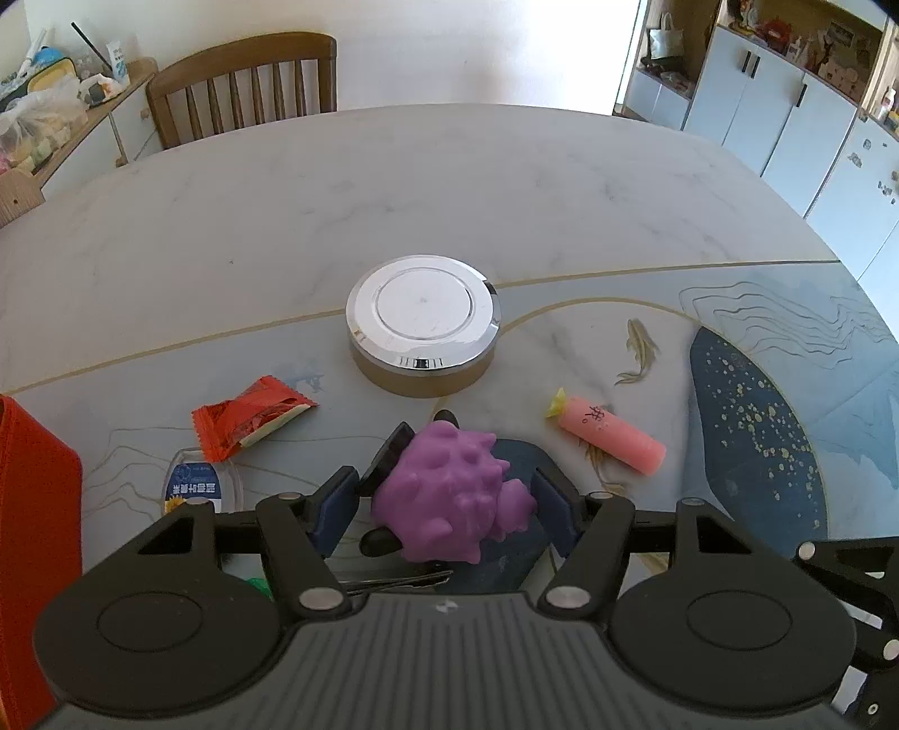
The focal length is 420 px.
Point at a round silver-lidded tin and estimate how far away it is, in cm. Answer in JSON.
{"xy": [422, 323], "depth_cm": 19.5}
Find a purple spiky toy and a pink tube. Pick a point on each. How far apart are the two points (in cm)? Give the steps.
Purple spiky toy: pixel (453, 494), depth ≈ 12.6 cm
Pink tube: pixel (610, 438), depth ≈ 17.9 cm
Offset in the image plane ≈ 7.3 cm
Depth offset = 17.9 - 12.6 = 5.3 cm
Distance = √(offset in the image plane² + depth offset²) = √(7.3² + 5.3²) = 9.0 cm
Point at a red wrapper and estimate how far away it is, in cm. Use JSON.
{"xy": [246, 416], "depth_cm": 16.9}
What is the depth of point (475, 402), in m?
0.200
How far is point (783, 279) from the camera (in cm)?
28.7
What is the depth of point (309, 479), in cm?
17.3
